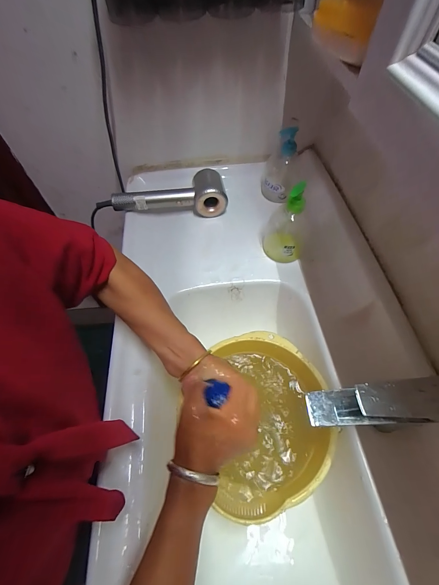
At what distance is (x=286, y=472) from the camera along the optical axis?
411 mm

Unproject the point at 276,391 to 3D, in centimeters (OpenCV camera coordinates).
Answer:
(10.2, 17.6, 47.6)

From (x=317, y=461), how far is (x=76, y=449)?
0.36m

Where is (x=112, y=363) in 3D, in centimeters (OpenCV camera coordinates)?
(-17.1, 11.3, 43.1)

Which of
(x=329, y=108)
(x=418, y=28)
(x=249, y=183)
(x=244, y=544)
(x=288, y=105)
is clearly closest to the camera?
(x=418, y=28)

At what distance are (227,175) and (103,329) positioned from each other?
3.423 feet

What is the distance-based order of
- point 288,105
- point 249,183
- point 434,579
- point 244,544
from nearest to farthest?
point 434,579 < point 244,544 < point 288,105 < point 249,183

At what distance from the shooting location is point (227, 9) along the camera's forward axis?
15.85 inches

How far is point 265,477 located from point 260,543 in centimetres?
11.4

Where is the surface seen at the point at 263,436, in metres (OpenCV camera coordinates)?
(0.072, 0.233, 0.436)

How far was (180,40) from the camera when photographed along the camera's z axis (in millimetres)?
446

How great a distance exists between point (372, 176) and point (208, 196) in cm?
34.2

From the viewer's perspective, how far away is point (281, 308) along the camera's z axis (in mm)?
557

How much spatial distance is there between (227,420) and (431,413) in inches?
8.08

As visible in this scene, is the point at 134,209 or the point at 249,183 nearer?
the point at 134,209

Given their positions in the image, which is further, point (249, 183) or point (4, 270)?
point (249, 183)

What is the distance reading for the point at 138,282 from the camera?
37.2 cm

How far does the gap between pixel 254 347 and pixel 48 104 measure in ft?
2.24

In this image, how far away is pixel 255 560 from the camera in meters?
0.40

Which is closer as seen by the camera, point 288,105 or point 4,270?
point 4,270

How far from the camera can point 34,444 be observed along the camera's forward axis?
21.0cm

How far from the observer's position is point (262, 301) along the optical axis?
1.862 ft

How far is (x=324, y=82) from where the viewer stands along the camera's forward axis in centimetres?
46.3
